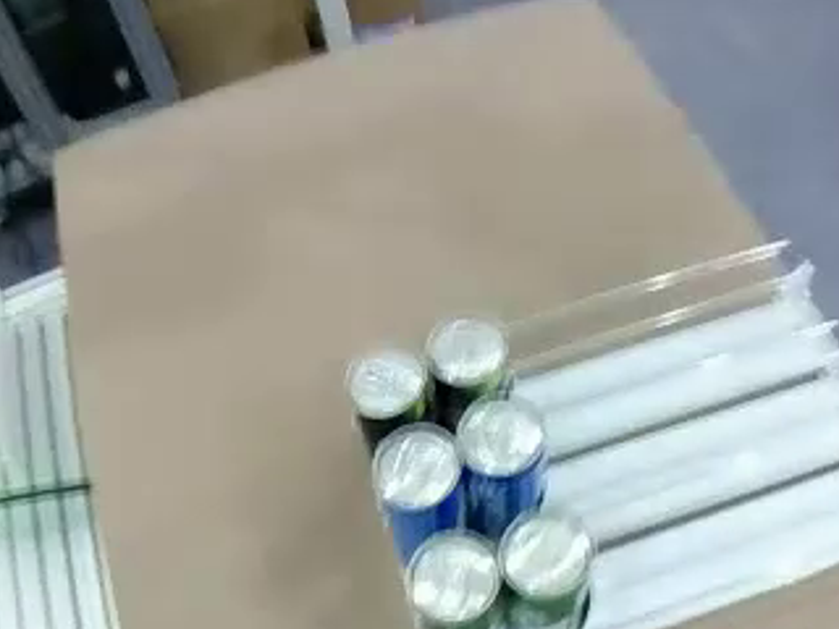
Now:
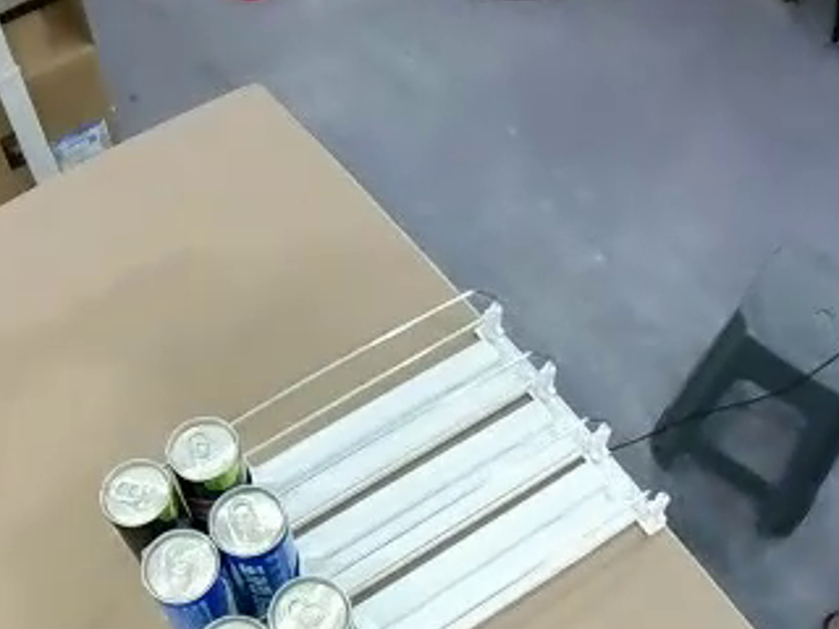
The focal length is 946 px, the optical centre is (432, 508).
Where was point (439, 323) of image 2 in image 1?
[742, 270]
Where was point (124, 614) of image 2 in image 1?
[343, 511]
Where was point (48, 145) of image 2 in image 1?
[350, 25]
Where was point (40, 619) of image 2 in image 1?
[250, 495]
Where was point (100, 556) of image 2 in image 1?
[331, 445]
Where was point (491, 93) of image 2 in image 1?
[810, 68]
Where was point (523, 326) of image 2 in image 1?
hidden
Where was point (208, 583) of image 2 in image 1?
[442, 493]
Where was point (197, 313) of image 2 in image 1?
[485, 212]
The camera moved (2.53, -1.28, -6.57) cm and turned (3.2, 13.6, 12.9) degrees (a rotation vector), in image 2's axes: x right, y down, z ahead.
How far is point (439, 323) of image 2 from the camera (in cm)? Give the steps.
Match in image 1: (742, 270)
Lens distortion: too large to triangulate
Depth ~ 85.1 cm
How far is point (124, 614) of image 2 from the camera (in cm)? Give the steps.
Match in image 1: (343, 511)
Lens distortion: too large to triangulate
Depth ~ 72.5 cm
